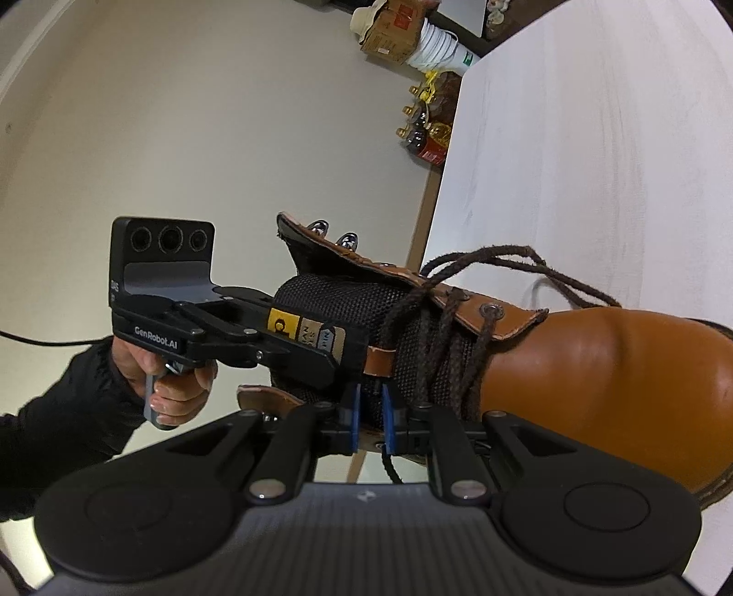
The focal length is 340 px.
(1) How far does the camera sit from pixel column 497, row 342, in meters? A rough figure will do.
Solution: About 0.16m.
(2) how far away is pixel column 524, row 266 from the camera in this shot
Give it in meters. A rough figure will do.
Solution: About 0.27m.
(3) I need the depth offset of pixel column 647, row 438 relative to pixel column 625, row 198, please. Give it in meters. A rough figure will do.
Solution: About -0.09m.
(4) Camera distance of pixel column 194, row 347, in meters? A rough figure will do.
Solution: About 0.15m.
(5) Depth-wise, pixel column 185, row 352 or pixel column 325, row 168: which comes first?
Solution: Pixel column 185, row 352.
